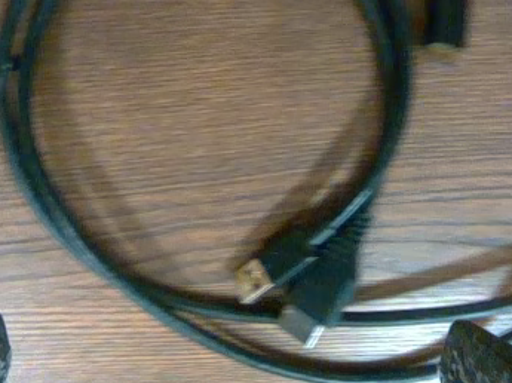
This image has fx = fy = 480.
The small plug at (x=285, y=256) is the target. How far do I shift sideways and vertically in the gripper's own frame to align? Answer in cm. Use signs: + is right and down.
[1.8, 2.9]
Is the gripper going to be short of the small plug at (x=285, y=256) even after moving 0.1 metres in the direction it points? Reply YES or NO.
NO
